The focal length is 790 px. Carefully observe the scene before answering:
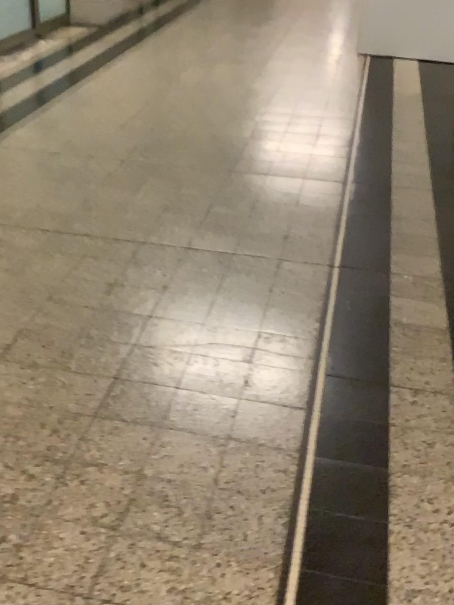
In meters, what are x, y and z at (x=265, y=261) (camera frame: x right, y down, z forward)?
(0.16, -0.17, 3.28)

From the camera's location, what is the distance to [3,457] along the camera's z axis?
2.17 metres

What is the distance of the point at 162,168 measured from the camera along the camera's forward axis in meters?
4.22

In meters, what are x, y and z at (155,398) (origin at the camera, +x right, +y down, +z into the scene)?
(-0.22, 0.29, 2.45)

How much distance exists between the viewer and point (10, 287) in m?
3.00

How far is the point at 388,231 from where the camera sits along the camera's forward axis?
3620 millimetres

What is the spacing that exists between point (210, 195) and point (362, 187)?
0.80 m

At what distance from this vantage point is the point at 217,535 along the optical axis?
6.50 feet

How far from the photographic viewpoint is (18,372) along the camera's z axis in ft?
8.28

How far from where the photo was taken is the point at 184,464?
86.2 inches

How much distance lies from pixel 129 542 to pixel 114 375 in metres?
0.70

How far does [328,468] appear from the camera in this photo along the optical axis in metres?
2.21

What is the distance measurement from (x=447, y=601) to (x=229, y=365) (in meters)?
1.02

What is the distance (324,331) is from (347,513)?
868 mm

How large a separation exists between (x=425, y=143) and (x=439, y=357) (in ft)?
7.72

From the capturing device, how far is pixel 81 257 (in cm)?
325

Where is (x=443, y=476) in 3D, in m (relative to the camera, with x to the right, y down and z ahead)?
(0.58, 0.46, 2.21)
